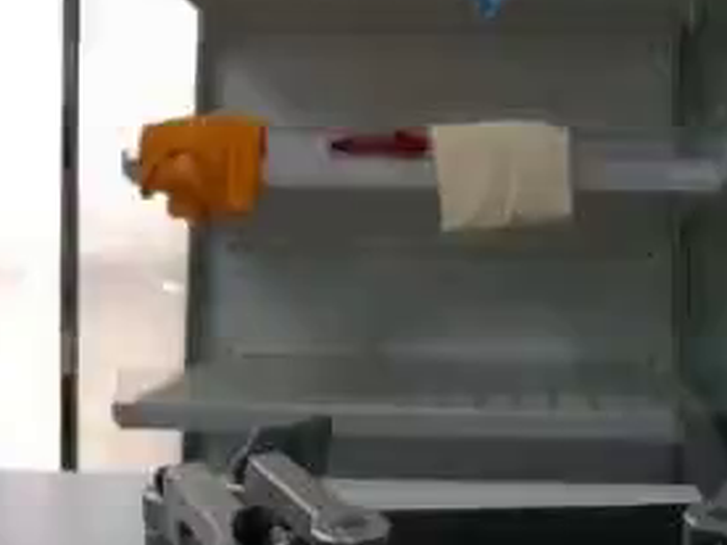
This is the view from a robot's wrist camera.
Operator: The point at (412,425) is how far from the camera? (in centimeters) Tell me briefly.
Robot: The point at (412,425) sits 128.6 cm from the camera.
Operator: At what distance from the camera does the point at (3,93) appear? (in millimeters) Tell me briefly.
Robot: The point at (3,93) sits 2050 mm from the camera.
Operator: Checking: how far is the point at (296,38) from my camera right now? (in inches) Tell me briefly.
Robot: The distance from the camera to the point at (296,38) is 66.6 in.
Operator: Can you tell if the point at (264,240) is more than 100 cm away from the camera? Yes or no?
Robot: Yes.
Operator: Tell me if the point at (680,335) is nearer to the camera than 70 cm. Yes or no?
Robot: No.
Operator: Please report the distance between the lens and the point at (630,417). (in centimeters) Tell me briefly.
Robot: The point at (630,417) appears at a camera distance of 123.1 cm.
